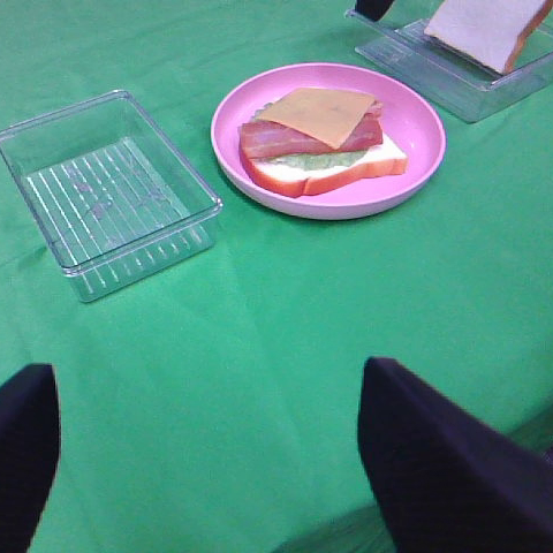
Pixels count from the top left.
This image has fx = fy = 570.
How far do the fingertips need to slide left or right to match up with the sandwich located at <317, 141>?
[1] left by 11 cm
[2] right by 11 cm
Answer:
2
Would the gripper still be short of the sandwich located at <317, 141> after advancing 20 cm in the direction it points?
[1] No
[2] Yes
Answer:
2
